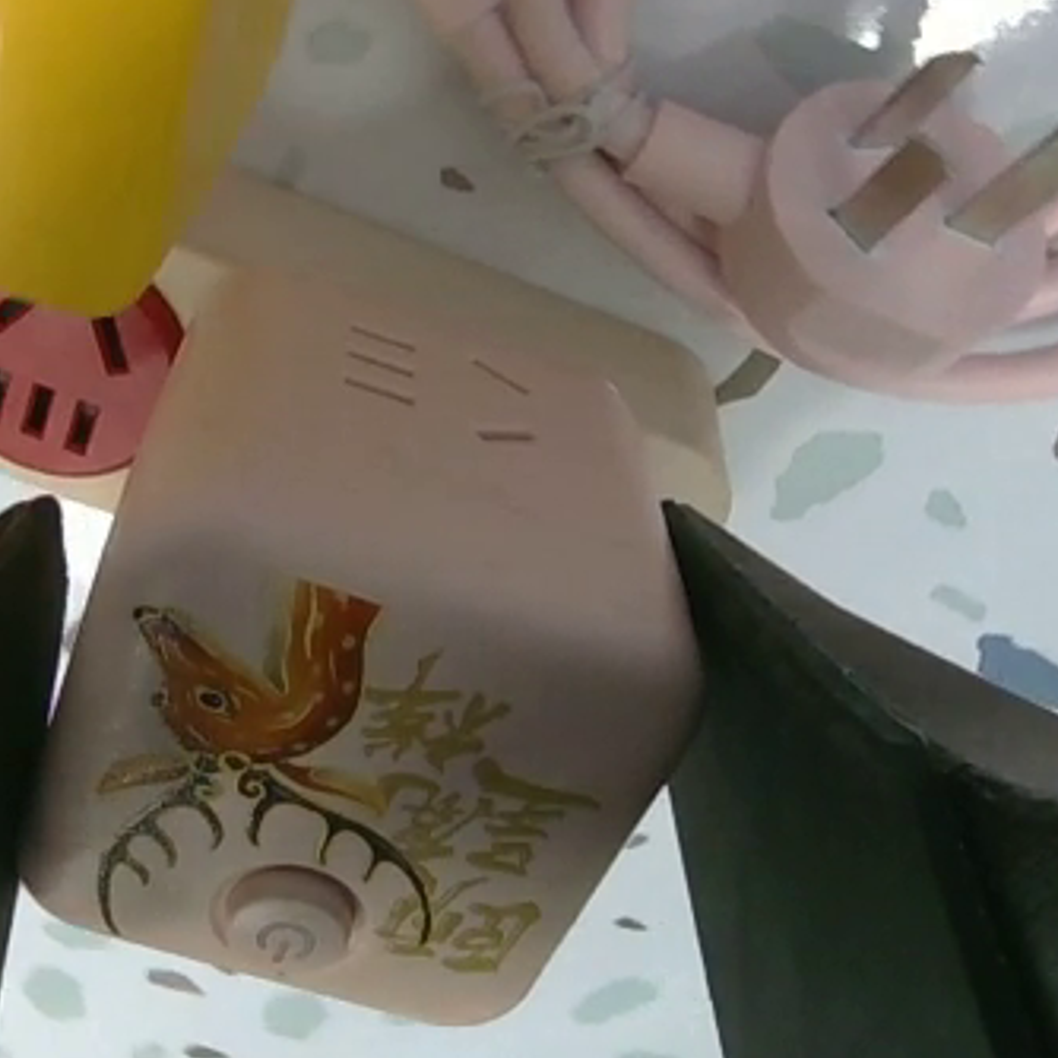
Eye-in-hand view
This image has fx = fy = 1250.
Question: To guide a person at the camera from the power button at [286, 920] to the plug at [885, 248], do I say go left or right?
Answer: Right

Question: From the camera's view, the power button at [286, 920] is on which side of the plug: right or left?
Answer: Left

